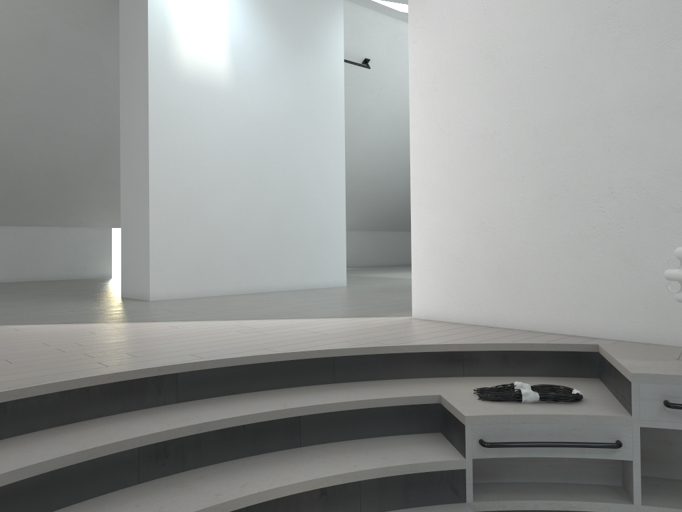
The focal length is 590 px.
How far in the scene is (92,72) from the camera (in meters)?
7.87

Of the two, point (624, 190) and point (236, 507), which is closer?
point (236, 507)

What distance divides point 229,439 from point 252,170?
4595mm

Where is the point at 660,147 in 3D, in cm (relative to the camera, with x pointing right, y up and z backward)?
(162, 46, -299)

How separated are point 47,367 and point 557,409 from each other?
2.19 meters

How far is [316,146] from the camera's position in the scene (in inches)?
288

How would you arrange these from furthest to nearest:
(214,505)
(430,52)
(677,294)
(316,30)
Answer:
(316,30)
(430,52)
(677,294)
(214,505)

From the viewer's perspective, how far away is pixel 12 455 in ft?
6.48

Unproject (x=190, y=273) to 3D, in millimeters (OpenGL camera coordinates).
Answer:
(-1558, -367, -6122)

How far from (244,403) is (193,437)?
1.12ft

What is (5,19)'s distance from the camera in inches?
268

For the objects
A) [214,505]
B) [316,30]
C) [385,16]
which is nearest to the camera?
[214,505]

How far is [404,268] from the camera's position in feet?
44.6

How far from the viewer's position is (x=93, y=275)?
1045 cm

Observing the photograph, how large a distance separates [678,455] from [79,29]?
7535 millimetres

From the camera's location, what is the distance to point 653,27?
302 centimetres

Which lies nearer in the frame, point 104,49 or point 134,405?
point 134,405

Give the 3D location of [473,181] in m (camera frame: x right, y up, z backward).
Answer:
(0.86, 0.37, -3.82)

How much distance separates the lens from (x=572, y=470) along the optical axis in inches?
101

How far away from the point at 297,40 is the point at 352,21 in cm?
228

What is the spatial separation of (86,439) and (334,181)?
5623 millimetres

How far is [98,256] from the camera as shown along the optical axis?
10520mm

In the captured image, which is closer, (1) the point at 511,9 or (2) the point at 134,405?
(2) the point at 134,405
